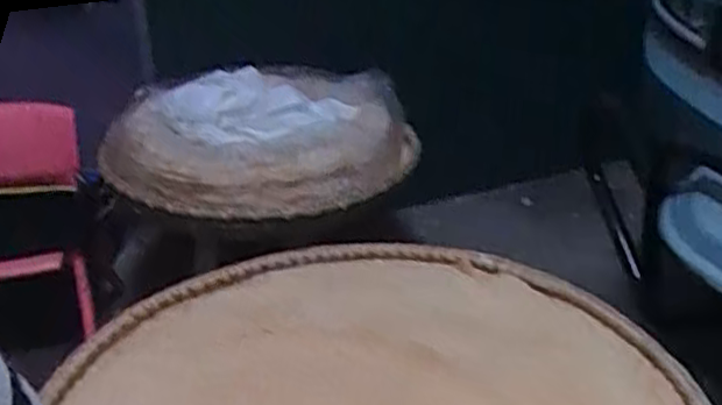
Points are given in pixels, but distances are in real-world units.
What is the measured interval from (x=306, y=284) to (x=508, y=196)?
0.99 m

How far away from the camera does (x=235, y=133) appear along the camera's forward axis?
1.52 metres

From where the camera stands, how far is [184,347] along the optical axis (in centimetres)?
104.5

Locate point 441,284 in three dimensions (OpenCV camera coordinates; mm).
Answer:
(125, 127, 1164)

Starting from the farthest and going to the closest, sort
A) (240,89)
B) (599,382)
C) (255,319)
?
(240,89)
(255,319)
(599,382)

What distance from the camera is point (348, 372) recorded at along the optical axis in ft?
3.26

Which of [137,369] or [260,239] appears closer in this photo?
[137,369]

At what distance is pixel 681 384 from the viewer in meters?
0.94

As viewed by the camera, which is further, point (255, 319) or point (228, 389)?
point (255, 319)

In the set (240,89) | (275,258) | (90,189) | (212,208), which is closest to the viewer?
(275,258)

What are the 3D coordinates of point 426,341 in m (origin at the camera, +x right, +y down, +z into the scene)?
(0.089, 0.188, 1.022)

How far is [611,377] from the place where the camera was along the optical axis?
0.97 m

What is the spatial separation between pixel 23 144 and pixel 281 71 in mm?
600

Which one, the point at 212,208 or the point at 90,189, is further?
the point at 90,189

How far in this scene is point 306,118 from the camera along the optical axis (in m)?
1.57

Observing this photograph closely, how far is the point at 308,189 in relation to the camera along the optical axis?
1.42m

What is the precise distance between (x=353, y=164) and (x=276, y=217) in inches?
8.34

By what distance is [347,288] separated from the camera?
1202 millimetres

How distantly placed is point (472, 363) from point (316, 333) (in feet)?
0.75

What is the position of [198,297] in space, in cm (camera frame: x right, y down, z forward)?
(-25.1, 14.6, 116.5)

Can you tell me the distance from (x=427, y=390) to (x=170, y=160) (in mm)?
735

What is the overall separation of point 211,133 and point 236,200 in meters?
0.21

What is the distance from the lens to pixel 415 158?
2.09m
